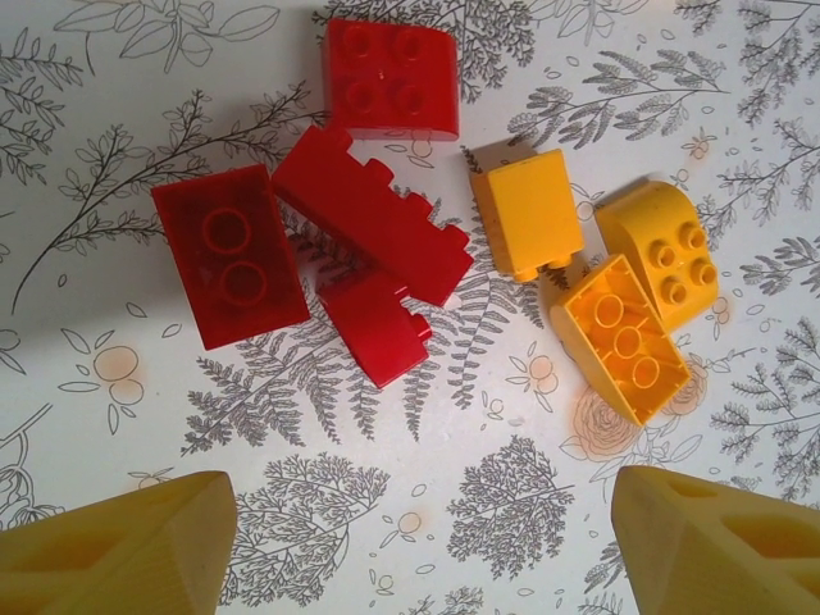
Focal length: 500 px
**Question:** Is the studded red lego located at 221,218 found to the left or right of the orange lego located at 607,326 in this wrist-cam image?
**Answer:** left

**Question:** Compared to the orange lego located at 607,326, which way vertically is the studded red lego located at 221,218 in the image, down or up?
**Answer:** up

